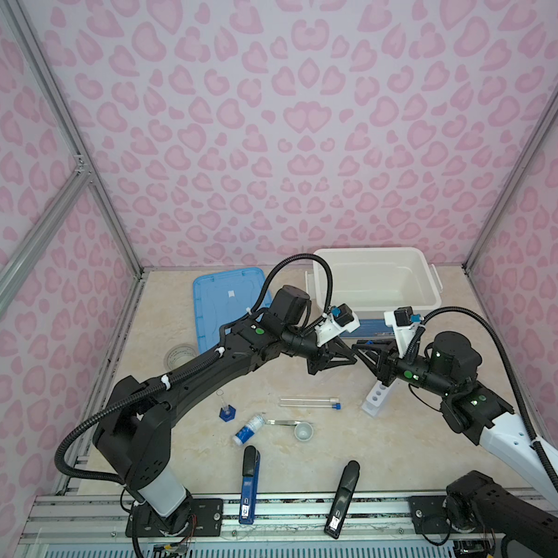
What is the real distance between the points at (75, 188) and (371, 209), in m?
0.825
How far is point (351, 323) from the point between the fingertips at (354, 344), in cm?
9.0
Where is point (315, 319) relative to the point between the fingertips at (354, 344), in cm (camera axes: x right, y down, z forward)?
-9.0, -5.9, -8.4
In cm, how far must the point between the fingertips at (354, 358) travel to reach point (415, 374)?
13.6
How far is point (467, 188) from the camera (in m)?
1.040
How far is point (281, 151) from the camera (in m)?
0.954
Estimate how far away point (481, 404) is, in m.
0.564
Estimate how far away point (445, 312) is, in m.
0.644
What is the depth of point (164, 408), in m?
0.451
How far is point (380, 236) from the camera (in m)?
1.169
